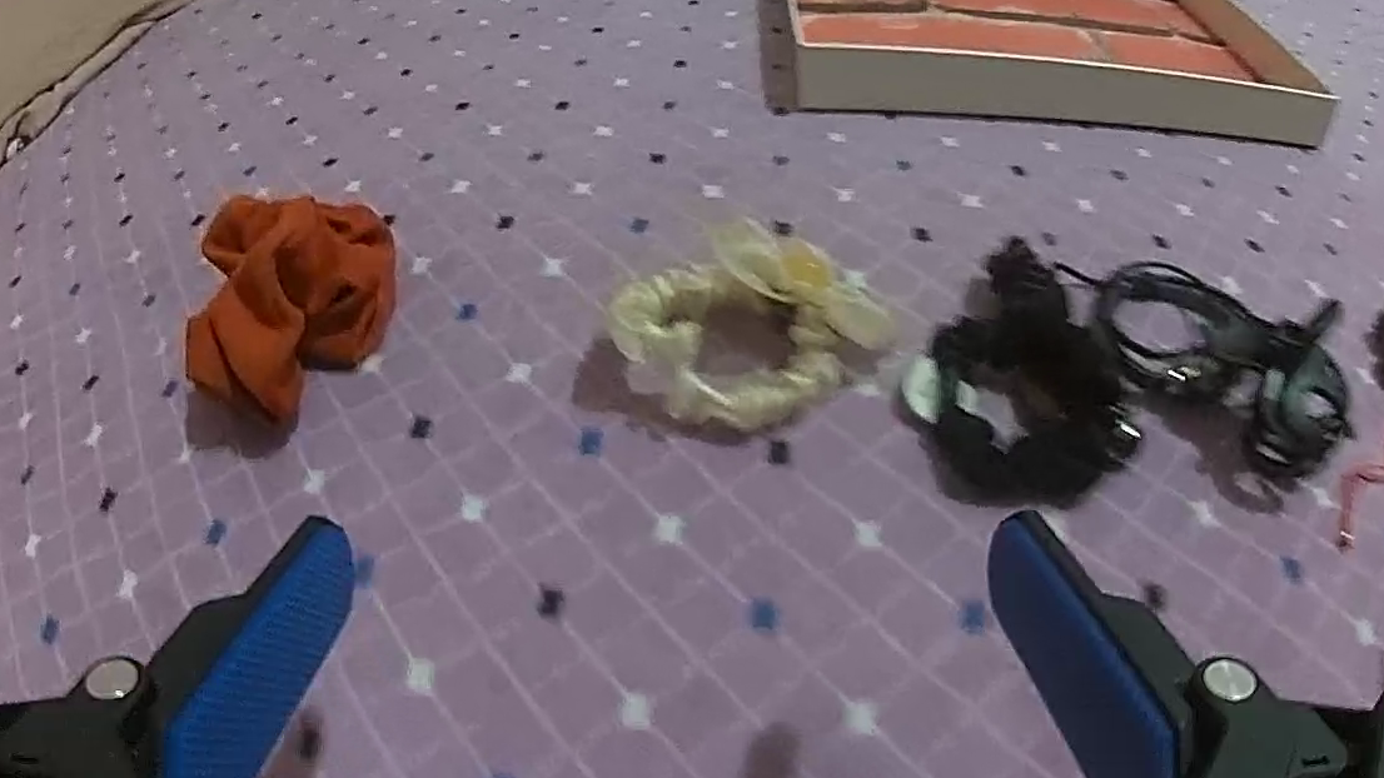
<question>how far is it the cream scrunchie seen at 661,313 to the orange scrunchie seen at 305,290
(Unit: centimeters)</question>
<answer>10.9 cm</answer>
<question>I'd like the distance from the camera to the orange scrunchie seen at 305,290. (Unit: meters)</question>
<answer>0.217 m</answer>
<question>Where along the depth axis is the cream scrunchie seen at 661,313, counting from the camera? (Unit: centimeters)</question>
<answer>23.0 cm</answer>
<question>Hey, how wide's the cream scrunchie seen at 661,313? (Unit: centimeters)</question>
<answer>7.2 cm</answer>
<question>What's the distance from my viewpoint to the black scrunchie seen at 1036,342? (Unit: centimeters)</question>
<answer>21.4 cm</answer>
